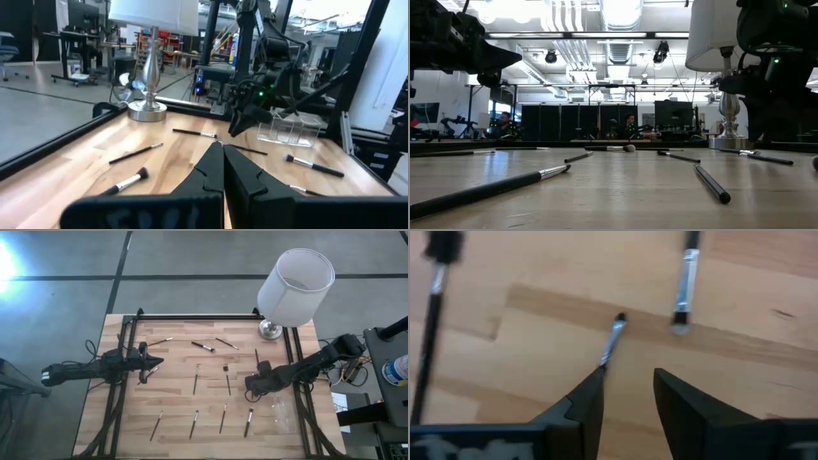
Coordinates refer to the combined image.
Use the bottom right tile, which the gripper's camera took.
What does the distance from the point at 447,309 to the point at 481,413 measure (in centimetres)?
8.1

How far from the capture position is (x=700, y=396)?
2.93 inches

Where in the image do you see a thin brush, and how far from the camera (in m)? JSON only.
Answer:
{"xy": [612, 342], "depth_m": 0.140}

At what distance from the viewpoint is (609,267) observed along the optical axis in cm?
14.4

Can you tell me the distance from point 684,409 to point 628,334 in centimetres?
7.5

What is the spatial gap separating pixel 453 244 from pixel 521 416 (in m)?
0.14

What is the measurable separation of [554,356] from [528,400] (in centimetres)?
3.5

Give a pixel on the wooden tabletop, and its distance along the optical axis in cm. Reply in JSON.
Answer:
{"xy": [569, 275], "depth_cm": 14.6}

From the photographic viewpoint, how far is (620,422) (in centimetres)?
13.7

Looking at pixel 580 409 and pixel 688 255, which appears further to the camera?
pixel 688 255

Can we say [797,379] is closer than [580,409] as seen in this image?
No

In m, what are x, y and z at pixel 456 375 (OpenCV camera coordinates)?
(-0.114, 0.023, 0.150)

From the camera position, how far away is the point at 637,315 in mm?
140

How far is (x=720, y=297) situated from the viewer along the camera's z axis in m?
0.14

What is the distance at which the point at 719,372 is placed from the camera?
0.435ft

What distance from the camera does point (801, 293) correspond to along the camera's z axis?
0.13 m

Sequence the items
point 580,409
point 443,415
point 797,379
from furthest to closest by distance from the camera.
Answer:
point 443,415 → point 797,379 → point 580,409

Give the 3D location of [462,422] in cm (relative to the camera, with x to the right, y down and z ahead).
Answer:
(-10.8, 5.6, 14.7)

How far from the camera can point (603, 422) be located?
0.452 feet
